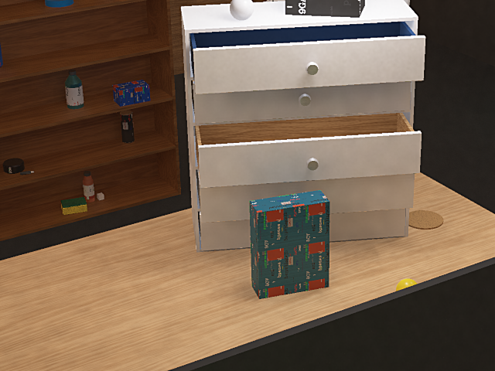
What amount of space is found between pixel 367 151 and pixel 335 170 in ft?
0.275

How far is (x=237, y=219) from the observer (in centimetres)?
246.1

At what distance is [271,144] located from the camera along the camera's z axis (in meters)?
2.341

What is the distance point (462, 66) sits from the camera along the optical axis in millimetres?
5932

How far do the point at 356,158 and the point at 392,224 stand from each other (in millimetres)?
282

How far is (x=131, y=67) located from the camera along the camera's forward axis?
174.68 inches

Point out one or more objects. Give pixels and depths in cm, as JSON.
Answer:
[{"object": "coaster", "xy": [425, 219], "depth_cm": 269.0}, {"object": "box", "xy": [289, 243], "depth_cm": 233.5}]

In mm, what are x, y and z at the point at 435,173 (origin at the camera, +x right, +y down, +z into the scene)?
(827, -53, 4666)

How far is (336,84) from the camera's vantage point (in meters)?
2.304

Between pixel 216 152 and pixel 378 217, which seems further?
pixel 378 217

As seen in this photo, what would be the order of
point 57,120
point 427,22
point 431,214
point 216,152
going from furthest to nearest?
point 427,22
point 57,120
point 431,214
point 216,152

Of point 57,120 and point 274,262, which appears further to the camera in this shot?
point 57,120

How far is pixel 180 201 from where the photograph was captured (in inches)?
176.47

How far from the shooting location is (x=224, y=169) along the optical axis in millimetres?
2356

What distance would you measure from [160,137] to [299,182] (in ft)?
7.073

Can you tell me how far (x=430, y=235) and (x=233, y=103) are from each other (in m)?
0.616

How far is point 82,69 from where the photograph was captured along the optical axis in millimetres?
4328

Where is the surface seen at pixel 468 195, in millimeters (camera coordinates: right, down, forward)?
(930, 44, 4458)
